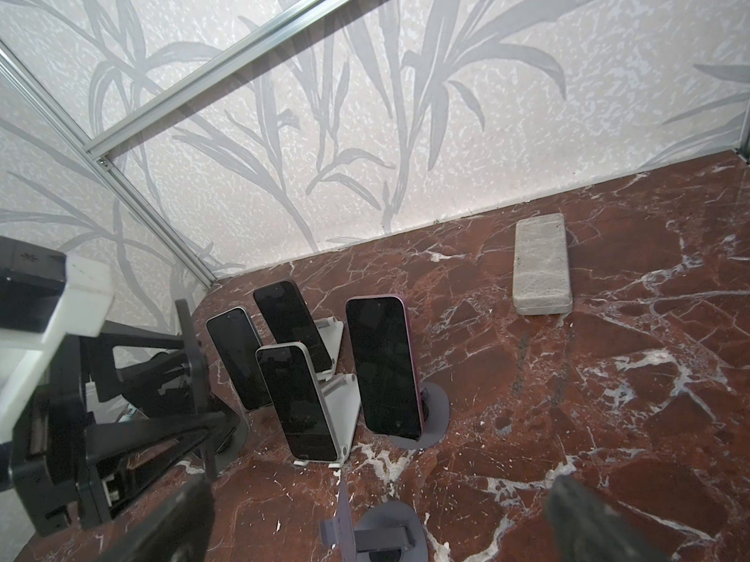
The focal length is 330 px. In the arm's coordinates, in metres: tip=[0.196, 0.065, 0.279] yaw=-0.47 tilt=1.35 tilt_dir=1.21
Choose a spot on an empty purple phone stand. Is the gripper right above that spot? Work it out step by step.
Empty purple phone stand: pixel (391, 544)
Spot straight below the gripper: below the image
Error right in the image ≈ -0.104 m
Error up in the image ≈ 0.057 m
Image right, in the arm's axes = (cos(yaw), sin(yaw)) = (cos(-0.47), sin(-0.47)) = (0.892, -0.453)
Image up, in the arm's axes = (-sin(yaw), cos(yaw)) = (0.453, 0.892)
Move = error right · image right + error up · image up = -0.104 · (0.892, -0.453) + 0.057 · (0.453, 0.892) = (-0.067, 0.098) m
Target = tip + move = (0.196, 0.065) + (-0.067, 0.098) = (0.129, 0.163) m
Distance to move = √((-0.067)² + 0.098²) = 0.119 m
Lined up (within 0.02 m)? 0.119 ≥ 0.02, so no
